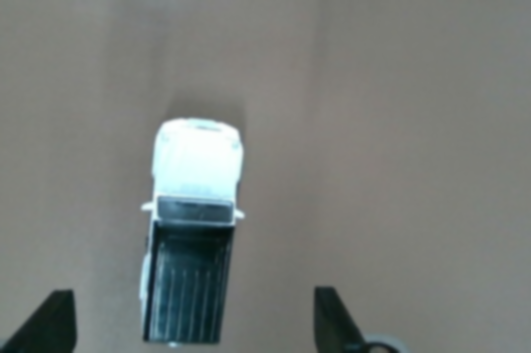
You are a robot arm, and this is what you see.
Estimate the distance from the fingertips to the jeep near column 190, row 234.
5.5cm
